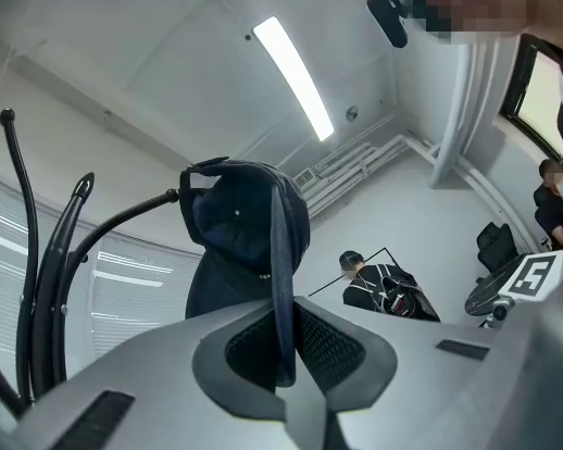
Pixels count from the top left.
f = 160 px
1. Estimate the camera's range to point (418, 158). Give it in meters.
2.161 meters, roughly.
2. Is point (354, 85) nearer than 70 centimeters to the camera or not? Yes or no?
no
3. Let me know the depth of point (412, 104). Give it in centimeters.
It's about 164.0 centimeters away.
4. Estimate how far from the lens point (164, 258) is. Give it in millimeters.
1207 millimeters from the camera.
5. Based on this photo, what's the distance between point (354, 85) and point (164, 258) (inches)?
roughly 110.0 inches
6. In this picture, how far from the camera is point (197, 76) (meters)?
The depth is 1.112 meters.
